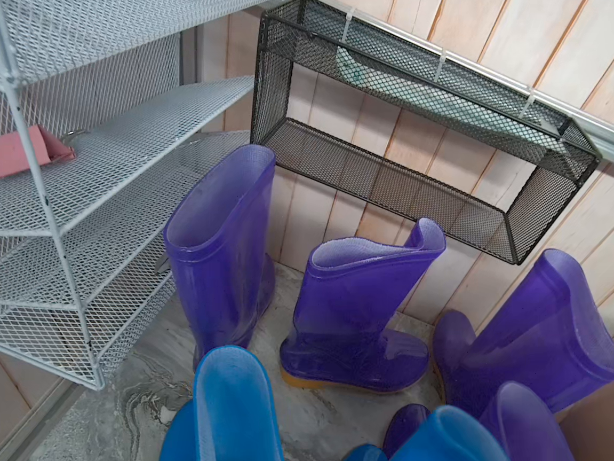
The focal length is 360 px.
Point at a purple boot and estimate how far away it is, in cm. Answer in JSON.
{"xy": [546, 345], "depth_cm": 36.3}
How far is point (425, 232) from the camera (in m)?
0.37
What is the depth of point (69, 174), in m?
0.25
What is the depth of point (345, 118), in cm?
50.5
